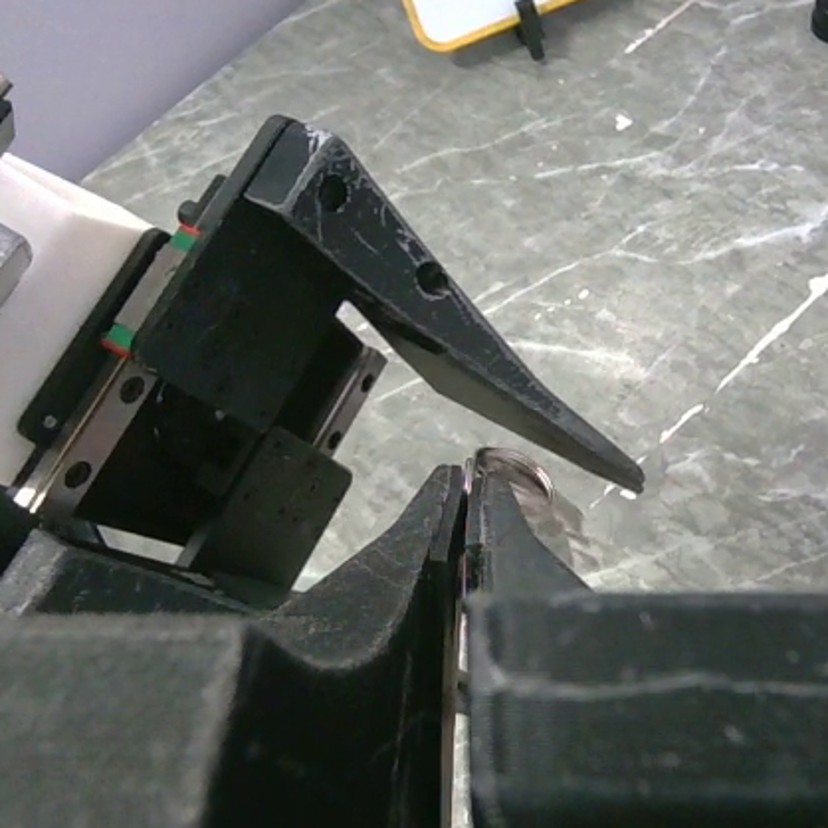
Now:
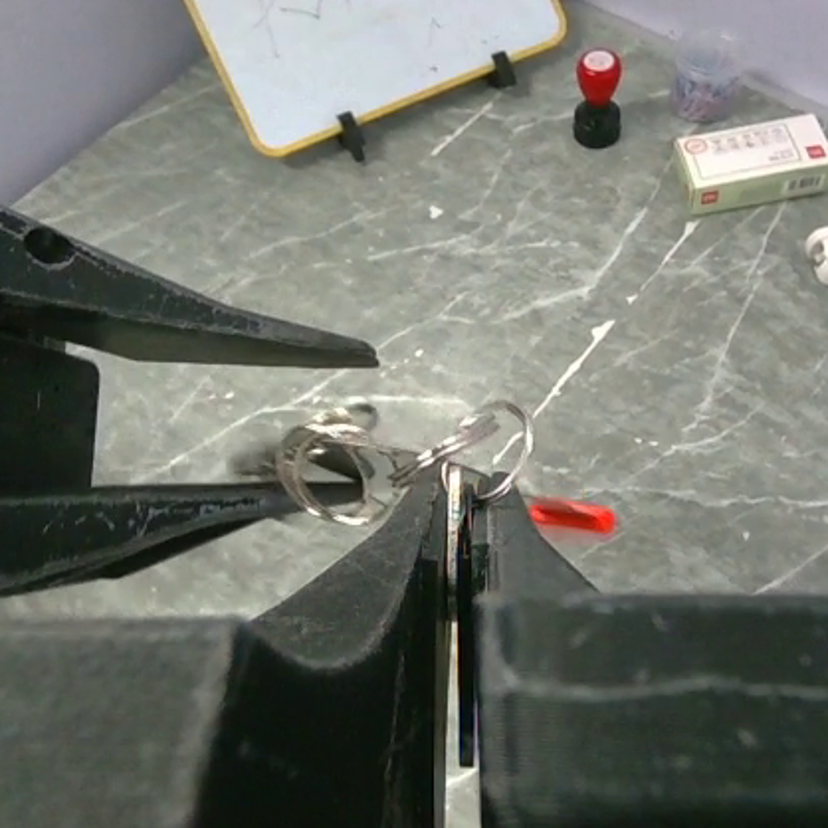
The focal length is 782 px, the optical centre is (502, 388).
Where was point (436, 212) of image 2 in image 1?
[624, 123]
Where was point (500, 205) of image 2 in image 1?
[704, 115]
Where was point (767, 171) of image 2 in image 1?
out of view
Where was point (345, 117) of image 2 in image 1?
[524, 4]
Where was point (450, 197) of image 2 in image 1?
[643, 104]
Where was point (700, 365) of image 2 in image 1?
out of view
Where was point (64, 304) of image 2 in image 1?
moved
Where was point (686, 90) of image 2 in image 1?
out of view
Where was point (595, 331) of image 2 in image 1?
[814, 283]
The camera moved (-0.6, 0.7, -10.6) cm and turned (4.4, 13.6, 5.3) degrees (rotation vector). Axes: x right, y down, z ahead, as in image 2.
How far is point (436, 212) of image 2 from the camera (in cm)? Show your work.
Same point in image 1: (624, 123)
Lens distortion: small
With the camera's turn undone = (624, 123) rotated by (-4.4, -13.6, -5.3) degrees = (415, 188)
Parallax in y = 188 − 212 = -24 px
Pixels from centre = 188 − 388 = -200 px
Depth = (focal length × move down − pixels from centre × move ahead) ÷ parallax = (782 × 0.7 − (-200) × (-10.6)) ÷ (-24) = (547.4 − 2120) ÷ (-24) = -1572.6 ÷ (-24) = 65.5 cm
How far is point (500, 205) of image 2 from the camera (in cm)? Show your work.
Same point in image 1: (704, 115)
Lens distortion: small
With the camera's turn undone = (704, 115) rotated by (-4.4, -13.6, -5.3) degrees = (490, 179)
Parallax in y = 179 − 205 = -26 px
Pixels from centre = 179 − 388 = -209 px
Depth = (focal length × move down − pixels from centre × move ahead) ÷ parallax = (782 × 0.7 − (-209) × (-10.6)) ÷ (-26) = (547.4 − 2215.4) ÷ (-26) = -1668 ÷ (-26) = 64.2 cm
